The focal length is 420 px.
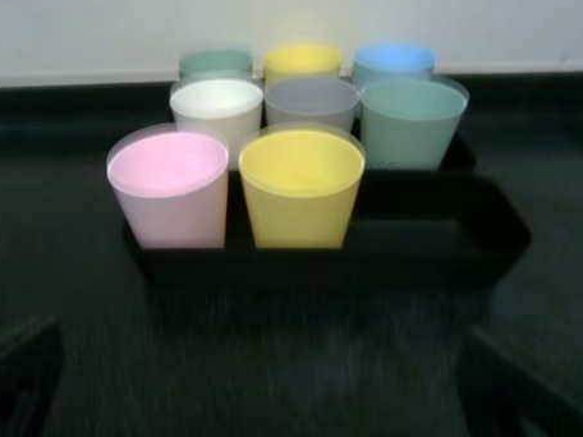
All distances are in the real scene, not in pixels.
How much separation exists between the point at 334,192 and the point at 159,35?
365 millimetres

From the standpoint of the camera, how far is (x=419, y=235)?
0.340 meters

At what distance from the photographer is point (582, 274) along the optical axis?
1.026 feet

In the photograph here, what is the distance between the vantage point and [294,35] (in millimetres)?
487

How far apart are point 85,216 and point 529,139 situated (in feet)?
1.513

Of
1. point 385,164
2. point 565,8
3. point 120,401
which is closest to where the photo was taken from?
point 120,401

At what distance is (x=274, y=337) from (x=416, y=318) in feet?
0.306

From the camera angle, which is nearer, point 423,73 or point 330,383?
point 330,383

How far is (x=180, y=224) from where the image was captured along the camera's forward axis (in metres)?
0.259

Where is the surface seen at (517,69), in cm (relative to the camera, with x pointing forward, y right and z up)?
(51.5, 26.0, 17.4)

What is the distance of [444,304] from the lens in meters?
0.289

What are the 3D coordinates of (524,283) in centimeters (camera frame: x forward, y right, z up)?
(30.6, 15.9, -4.5)

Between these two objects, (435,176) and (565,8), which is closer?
(435,176)

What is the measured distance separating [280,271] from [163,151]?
0.389 ft

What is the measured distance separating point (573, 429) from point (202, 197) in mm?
216

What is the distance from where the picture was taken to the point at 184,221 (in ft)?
0.849

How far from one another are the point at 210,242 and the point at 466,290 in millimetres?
177

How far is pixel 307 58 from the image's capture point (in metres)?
0.459

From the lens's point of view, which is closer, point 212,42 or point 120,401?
point 120,401

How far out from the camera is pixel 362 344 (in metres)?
0.263

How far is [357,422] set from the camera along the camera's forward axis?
22.4 cm

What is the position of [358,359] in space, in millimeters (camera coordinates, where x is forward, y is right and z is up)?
(254, 39, -85)

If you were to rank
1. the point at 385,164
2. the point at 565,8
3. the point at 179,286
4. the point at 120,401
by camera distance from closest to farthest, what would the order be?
1. the point at 120,401
2. the point at 179,286
3. the point at 385,164
4. the point at 565,8
